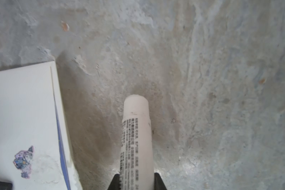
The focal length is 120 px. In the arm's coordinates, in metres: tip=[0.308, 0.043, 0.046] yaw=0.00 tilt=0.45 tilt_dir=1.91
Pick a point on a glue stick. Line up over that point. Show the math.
Glue stick: pixel (136, 135)
Going straight down, the gripper lands at: (132, 180)
Error right in the image ≈ 0.003 m
Error up in the image ≈ 0.034 m
Image right, in the arm's axes = (cos(yaw), sin(yaw)) = (cos(0.00), sin(0.00)) = (1.000, 0.000)
Image up, in the arm's axes = (-sin(yaw), cos(yaw)) = (0.000, 1.000)
Move = error right * image right + error up * image up = 0.003 * (1.000, 0.000) + 0.034 * (0.000, 1.000) = (0.003, 0.034) m
Target = tip + move = (0.308, 0.043) + (0.003, 0.034) = (0.311, 0.077) m
Length of the move = sqrt(0.003^2 + 0.034^2) = 0.034 m
Lined up already (within 0.02 m)? 0.034 >= 0.02, so no
